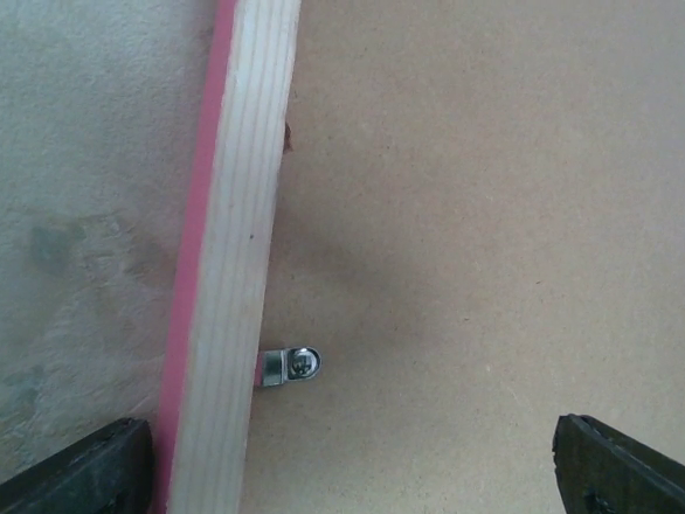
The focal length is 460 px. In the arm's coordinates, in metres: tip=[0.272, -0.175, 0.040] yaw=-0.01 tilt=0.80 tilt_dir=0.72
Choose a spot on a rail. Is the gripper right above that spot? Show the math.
Rail: at (223, 292)
Spot straight below the gripper: (294, 419)
Offset right in the picture: about -0.023 m
Offset up in the picture: about 0.032 m
Picture right, in the arm's axes = (cos(yaw), sin(yaw)) = (cos(-0.01), sin(-0.01)) = (1.000, -0.010)
Picture up, in the arm's axes = (-sin(yaw), cos(yaw)) = (0.010, 1.000)
Move = offset right * picture right + offset up * picture up = -0.023 * (1.000, -0.010) + 0.032 * (0.010, 1.000) = (-0.023, 0.032) m
New position = tip + move = (0.272, -0.175) + (-0.023, 0.032) = (0.249, -0.143) m
Distance to move = sqrt((-0.023)^2 + 0.032^2) = 0.039 m
Lined up (within 0.02 m)? 0.039 >= 0.02, so no
